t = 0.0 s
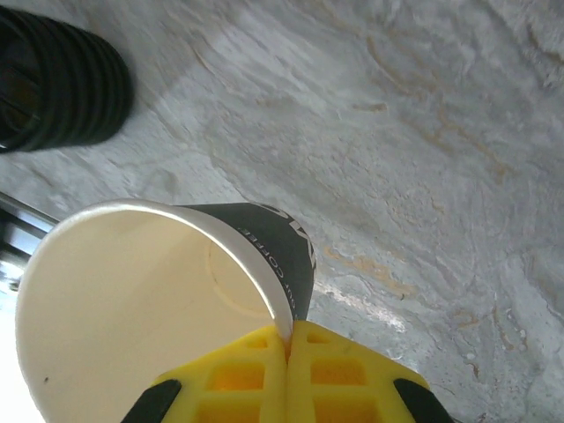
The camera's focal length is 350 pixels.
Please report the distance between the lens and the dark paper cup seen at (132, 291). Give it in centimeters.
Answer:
13.6 cm from the camera.
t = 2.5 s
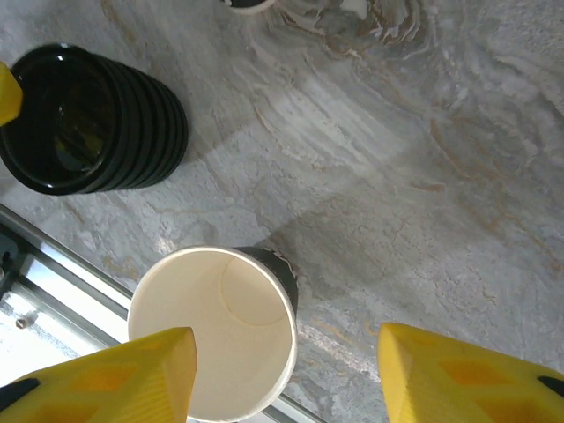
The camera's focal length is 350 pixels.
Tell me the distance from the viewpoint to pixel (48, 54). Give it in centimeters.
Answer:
Around 20.3 cm.
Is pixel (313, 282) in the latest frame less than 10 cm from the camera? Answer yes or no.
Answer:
No.
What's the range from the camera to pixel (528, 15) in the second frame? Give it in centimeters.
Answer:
About 24.0 cm from the camera.
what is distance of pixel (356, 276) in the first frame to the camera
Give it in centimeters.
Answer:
Maybe 27.4 cm.
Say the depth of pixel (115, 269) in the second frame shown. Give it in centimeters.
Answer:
About 29.8 cm.
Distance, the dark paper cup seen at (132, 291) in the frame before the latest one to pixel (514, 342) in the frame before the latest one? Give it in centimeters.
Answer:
Just about 27.4 cm.
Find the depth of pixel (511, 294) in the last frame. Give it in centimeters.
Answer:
Depth: 24.4 cm.
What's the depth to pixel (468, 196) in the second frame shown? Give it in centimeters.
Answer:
Estimated at 24.8 cm.
